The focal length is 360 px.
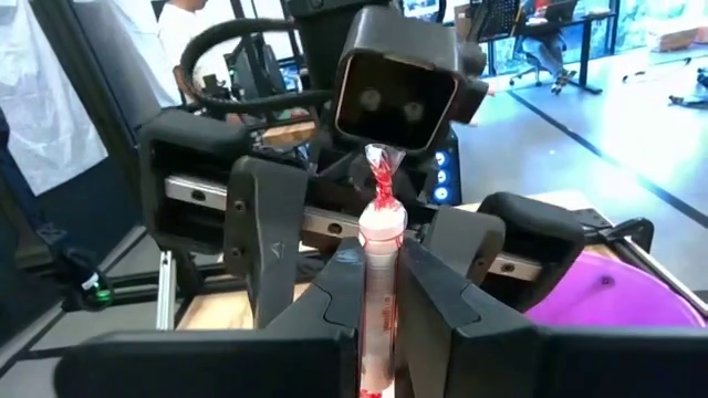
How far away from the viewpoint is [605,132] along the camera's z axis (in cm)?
296.2

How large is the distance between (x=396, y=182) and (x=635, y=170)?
2.88 metres

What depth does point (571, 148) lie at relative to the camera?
9.277 feet

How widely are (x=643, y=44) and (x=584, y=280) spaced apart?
5613 millimetres

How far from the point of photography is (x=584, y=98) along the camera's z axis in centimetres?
383.1

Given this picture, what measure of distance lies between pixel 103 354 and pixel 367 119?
0.13 meters

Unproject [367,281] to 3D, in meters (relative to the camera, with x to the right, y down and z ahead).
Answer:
(0.004, 0.023, 0.097)

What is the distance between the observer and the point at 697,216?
1840 millimetres

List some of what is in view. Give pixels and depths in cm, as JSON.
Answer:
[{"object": "thin pinkish candy stick", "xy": [378, 237], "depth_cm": 9.4}]

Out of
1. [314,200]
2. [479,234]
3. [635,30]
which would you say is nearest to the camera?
[479,234]

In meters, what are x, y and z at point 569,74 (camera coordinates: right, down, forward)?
(2.640, -1.484, 4.334)

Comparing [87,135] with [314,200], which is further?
[87,135]

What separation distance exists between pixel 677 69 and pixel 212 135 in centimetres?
548.2

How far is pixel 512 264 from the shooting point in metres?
0.16

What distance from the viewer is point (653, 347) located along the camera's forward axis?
36 mm

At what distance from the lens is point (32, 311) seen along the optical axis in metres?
2.18

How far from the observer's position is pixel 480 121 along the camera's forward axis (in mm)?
3881

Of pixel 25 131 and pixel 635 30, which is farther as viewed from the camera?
pixel 635 30
